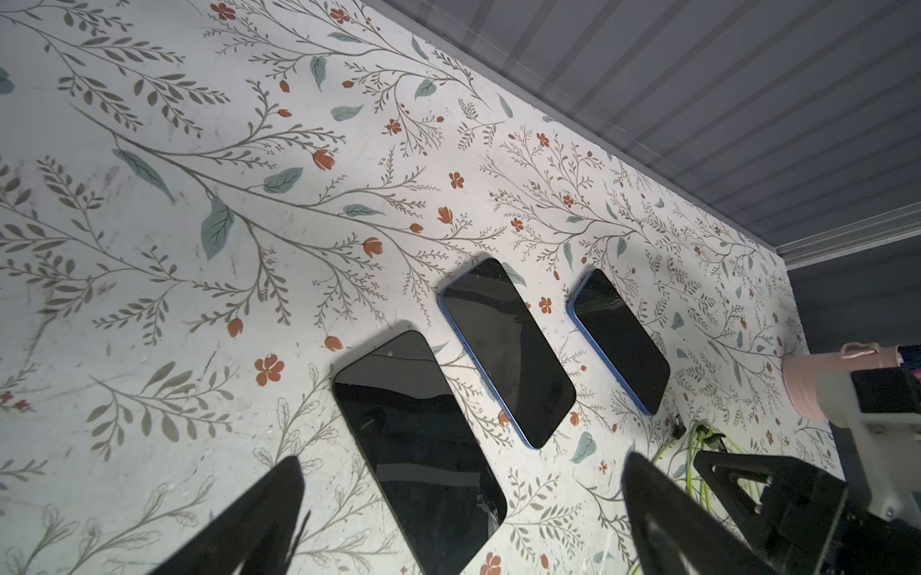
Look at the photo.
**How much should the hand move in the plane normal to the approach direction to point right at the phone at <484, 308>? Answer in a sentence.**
The gripper should go 2.1 cm to the right and 5.0 cm down.

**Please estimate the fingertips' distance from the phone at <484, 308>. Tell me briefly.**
Roughly 18.2 cm.

